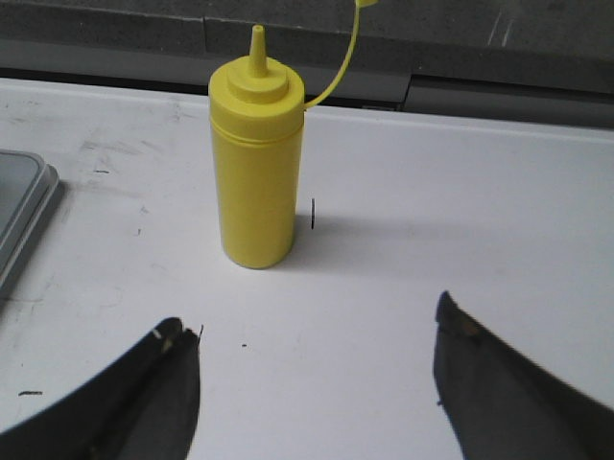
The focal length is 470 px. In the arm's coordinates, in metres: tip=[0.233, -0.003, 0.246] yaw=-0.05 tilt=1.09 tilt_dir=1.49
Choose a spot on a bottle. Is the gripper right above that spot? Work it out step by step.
Bottle: at (256, 95)
Going straight down, the gripper lands: below the picture
Offset right in the picture ≈ -0.028 m
Offset up in the picture ≈ 0.185 m
Picture right, in the arm's axes = (cos(yaw), sin(yaw)) = (cos(-0.05), sin(-0.05)) = (0.999, -0.050)
Picture up, in the arm's axes = (-sin(yaw), cos(yaw)) = (0.050, 0.999)
Move = offset right · picture right + offset up · picture up = -0.028 · (0.999, -0.050) + 0.185 · (0.050, 0.999) = (-0.019, 0.186) m
Target = tip + move = (0.233, -0.003) + (-0.019, 0.186) = (0.214, 0.183) m
Distance to move = √((-0.019)² + 0.186²) = 0.187 m
Lined up (within 0.02 m)? 0.187 ≥ 0.02, so no
